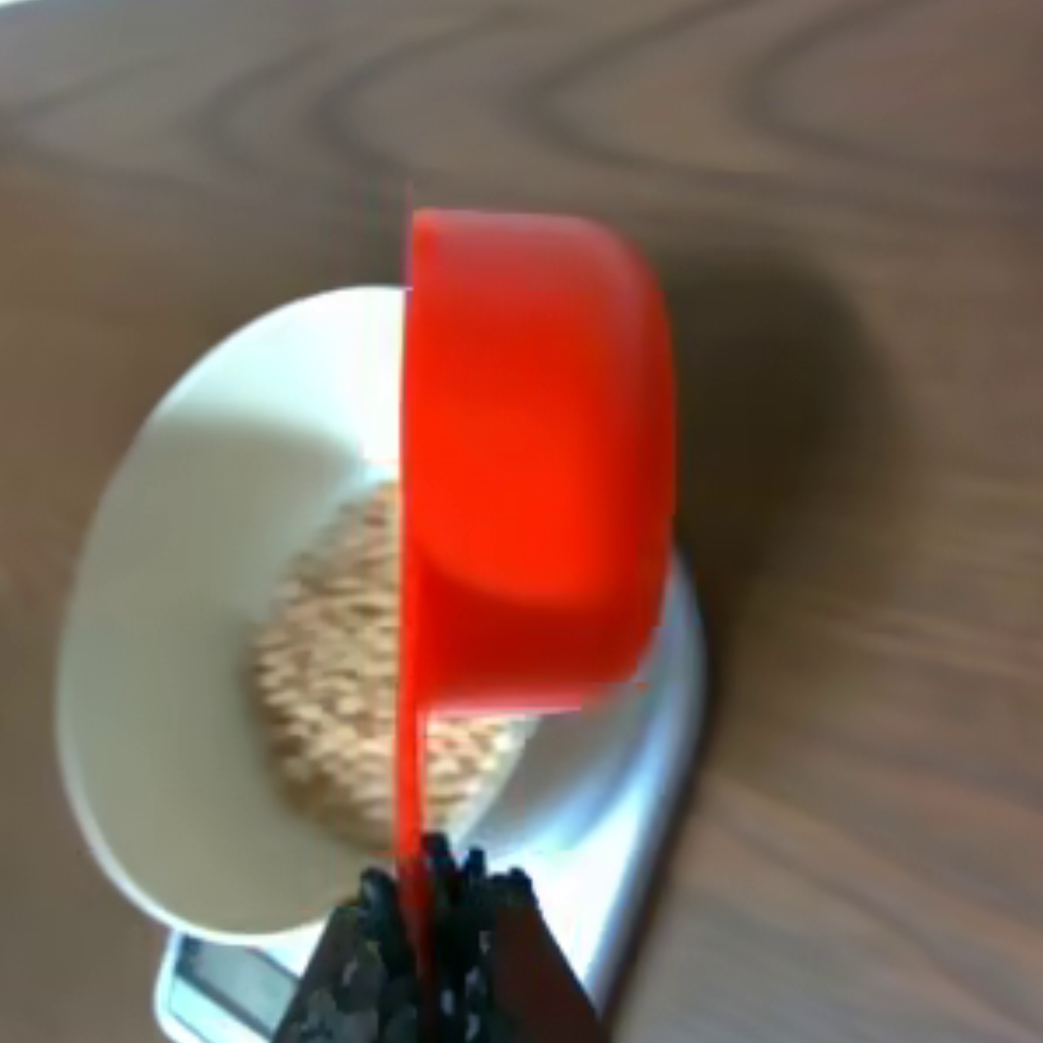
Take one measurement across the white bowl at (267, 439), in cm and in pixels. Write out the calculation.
True size ≈ 16.3 cm
Opposite edges: (202, 935), (243, 331)
Size in pixels = sqrt((243 - 202)^2 + (935 - 331)^2) = 605 px
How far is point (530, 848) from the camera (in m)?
0.29
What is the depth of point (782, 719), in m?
0.30
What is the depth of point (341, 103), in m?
0.49
